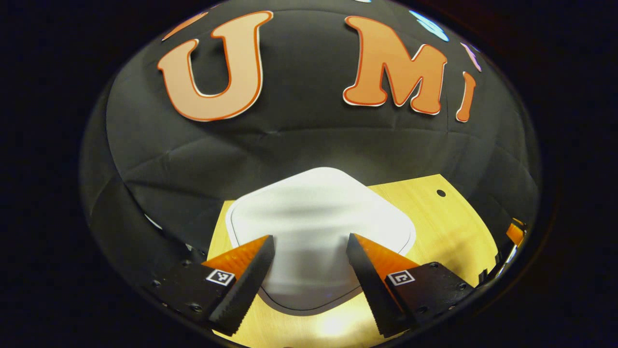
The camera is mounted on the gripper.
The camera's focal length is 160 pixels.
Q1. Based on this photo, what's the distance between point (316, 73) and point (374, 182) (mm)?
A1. 558 millimetres.

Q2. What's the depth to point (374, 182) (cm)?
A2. 65.8 centimetres.

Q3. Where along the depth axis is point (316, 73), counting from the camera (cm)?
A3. 26.3 centimetres.

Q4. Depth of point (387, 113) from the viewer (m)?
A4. 0.364 metres.

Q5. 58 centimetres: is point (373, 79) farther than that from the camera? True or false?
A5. False.

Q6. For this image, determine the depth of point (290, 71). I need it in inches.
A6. 9.9 inches.

